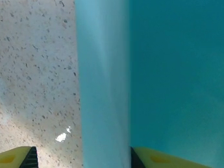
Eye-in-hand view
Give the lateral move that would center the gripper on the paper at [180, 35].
That's 39 mm right.
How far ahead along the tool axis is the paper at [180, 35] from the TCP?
Approximately 27 mm.
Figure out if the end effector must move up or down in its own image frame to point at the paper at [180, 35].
Head up to aim at the paper at [180, 35].
